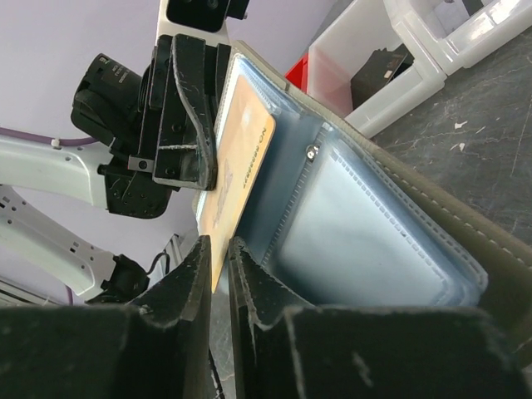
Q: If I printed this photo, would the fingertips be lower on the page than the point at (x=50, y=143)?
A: yes
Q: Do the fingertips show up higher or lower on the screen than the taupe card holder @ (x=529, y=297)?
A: higher
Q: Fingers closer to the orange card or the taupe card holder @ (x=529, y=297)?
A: orange card
